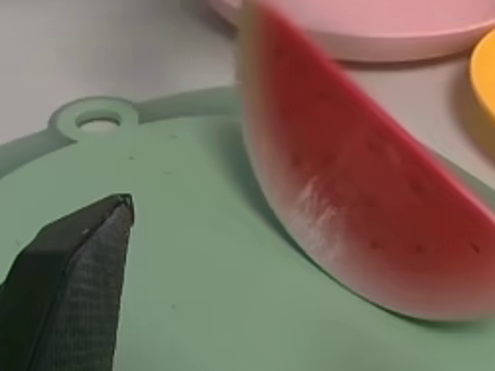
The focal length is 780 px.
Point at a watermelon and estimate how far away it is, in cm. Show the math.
Pixel: (369, 204)
Opposite edges: (239, 80), (488, 316)
Apparent span = sqrt((488 - 239)^2 + (316 - 80)^2) = 343 px
Real span ≈ 11.1 cm
Distance = focal length * real span / apparent span = 780 * 11.1 / 343 = 25.2 cm
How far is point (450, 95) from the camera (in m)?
0.367
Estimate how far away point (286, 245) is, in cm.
26.9
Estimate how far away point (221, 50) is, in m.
0.398
